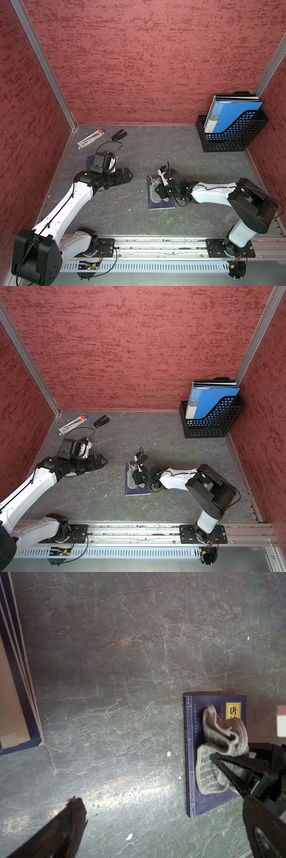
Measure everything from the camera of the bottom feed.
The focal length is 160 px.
Input: Should the hand be moved left or right to match up with the book @ column 207, row 803?
Output: Right
Input: what's the side-to-side gap from the fingers to the bunched grey-brown cloth @ column 210, row 777
Output: Right 0.078 m
Input: At what distance from the camera does the bunched grey-brown cloth @ column 210, row 777 appear?
Output: 0.273 m
